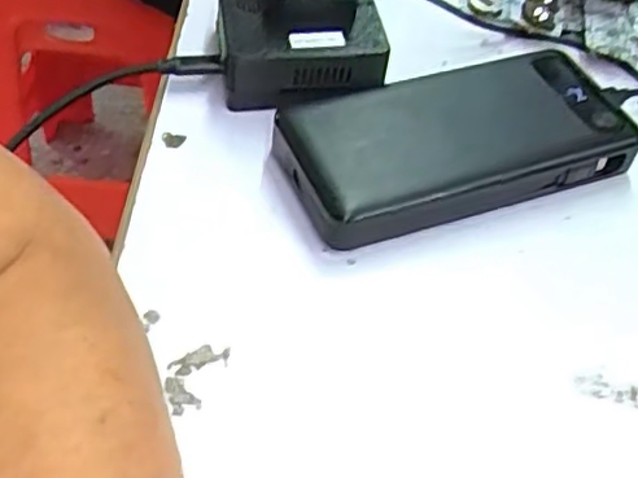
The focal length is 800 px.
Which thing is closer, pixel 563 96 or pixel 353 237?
pixel 353 237

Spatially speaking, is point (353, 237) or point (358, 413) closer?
point (358, 413)

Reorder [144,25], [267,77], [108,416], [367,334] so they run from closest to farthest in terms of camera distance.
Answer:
[108,416]
[367,334]
[267,77]
[144,25]

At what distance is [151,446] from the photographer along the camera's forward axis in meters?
0.22

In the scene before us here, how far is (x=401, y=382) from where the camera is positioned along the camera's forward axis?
30.2 centimetres

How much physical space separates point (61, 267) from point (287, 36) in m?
0.20

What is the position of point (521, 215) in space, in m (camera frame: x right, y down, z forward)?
(0.092, -0.011, 0.367)

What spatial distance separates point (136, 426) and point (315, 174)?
0.501 feet

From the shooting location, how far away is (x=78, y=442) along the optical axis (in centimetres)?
20.8

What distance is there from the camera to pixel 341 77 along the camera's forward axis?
390 mm

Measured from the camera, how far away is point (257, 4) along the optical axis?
393 millimetres

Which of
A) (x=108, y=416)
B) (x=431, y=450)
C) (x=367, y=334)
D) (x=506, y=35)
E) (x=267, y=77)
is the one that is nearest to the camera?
(x=108, y=416)

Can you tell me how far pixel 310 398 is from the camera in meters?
0.29

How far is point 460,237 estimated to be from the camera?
35.5 cm

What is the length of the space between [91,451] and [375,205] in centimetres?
16.3

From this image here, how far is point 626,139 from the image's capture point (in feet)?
1.22

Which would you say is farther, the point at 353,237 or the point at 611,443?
the point at 353,237

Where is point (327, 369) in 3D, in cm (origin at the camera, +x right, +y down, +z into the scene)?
(0.3, 5.0, 30.5)

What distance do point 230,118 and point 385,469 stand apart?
0.611ft

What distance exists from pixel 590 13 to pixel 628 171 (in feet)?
0.43

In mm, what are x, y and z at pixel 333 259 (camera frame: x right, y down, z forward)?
(6, 9, 339)

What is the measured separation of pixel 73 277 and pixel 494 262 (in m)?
0.18

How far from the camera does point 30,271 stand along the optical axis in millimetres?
230
